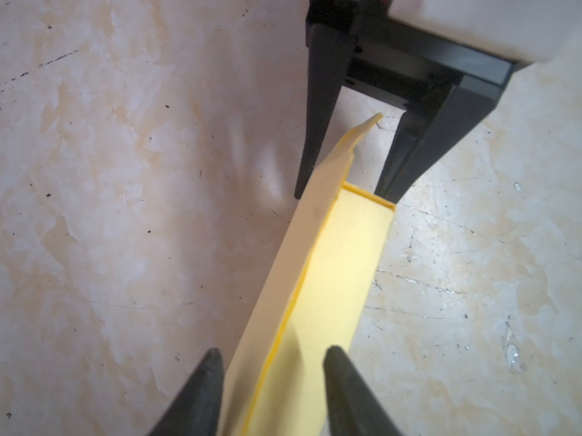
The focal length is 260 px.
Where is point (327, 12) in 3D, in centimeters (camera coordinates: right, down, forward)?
(1.6, -8.8, 11.8)

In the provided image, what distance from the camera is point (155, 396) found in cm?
21.1

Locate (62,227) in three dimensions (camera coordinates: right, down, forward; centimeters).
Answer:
(-20.9, 0.8, 22.4)

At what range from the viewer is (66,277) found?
0.220m

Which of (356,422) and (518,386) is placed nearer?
(356,422)

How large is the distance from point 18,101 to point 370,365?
1.296ft

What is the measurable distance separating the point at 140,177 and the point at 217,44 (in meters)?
0.139

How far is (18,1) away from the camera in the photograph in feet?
0.804

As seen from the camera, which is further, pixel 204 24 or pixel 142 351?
pixel 204 24

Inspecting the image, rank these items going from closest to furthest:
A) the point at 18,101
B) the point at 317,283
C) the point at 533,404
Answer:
the point at 317,283
the point at 533,404
the point at 18,101

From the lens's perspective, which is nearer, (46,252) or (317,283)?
(317,283)

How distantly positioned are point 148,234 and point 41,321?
0.118 meters

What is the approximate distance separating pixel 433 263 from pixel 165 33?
31.4cm

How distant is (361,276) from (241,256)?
0.130m

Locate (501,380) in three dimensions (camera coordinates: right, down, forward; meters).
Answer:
(0.163, 0.118, 0.215)

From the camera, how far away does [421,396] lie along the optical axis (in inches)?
8.38

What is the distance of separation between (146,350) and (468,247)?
28.1 cm

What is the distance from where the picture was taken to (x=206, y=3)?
0.804ft

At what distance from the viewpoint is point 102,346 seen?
214 mm

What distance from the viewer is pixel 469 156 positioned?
232 millimetres

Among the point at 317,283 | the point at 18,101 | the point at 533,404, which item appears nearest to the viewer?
the point at 317,283

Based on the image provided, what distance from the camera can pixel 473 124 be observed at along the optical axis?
0.122 m

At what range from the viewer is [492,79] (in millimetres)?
115
